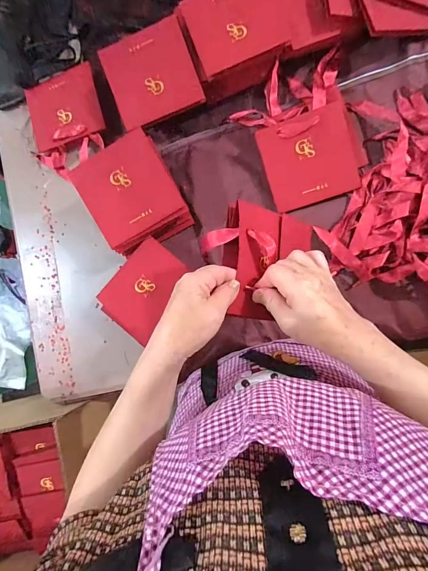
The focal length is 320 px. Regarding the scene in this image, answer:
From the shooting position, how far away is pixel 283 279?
0.335m

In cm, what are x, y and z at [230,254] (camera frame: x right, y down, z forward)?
(2.1, -3.9, 39.3)

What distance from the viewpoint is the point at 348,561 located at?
17.2cm

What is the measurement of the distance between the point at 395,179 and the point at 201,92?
1.119 ft

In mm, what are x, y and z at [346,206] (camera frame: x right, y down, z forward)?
(223, -132, 535)

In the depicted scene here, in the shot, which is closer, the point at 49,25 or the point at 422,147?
the point at 422,147

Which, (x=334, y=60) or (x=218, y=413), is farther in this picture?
(x=334, y=60)

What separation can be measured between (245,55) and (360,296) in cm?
43.4

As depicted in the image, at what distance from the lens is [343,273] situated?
529 mm

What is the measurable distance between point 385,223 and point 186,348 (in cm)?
36.9

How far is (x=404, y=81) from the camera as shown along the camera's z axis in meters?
0.522

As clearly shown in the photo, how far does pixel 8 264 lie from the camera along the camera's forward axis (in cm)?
83.9

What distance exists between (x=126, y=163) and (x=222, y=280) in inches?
11.35

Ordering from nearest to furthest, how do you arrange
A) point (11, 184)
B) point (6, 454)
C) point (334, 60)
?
point (334, 60), point (11, 184), point (6, 454)

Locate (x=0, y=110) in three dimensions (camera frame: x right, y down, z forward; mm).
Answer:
(-430, -352, 640)

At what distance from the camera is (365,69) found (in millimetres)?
547

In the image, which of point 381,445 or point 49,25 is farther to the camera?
point 49,25

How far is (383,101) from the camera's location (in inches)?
21.18

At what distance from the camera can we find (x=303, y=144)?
51.9 centimetres

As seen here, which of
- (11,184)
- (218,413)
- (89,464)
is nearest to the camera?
(218,413)

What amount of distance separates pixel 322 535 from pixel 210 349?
36.9 cm

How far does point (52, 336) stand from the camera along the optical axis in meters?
0.603

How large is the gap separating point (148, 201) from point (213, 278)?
0.246 m
